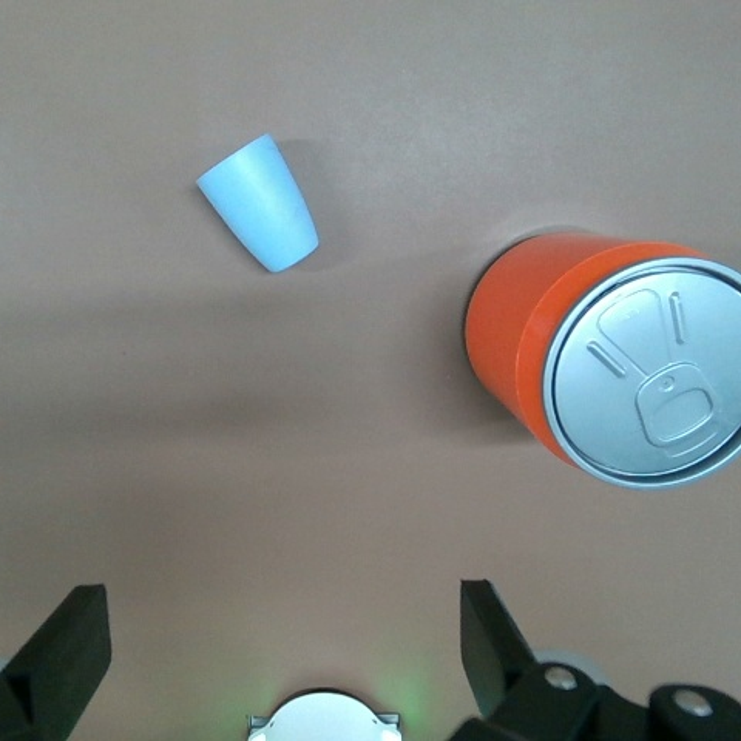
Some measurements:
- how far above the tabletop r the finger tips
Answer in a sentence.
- The tool tip's height over the tabletop is 44.5 cm.
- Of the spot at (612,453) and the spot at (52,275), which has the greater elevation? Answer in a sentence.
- The one that's higher is the spot at (612,453).
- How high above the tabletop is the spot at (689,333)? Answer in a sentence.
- Measured up from the tabletop, the spot at (689,333) is at 19.3 cm.
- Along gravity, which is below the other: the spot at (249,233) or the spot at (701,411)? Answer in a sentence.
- Of the spot at (249,233) and the spot at (701,411), the spot at (249,233) is lower.
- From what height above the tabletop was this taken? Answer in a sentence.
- The camera is 58.7 cm above the tabletop.
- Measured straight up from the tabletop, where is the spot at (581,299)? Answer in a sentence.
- Relative to the tabletop, the height of the spot at (581,299) is 19.1 cm.
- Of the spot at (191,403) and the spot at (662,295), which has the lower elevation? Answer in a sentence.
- Of the spot at (191,403) and the spot at (662,295), the spot at (191,403) is lower.
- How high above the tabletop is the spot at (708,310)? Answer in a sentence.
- The spot at (708,310) is 19.3 cm above the tabletop.
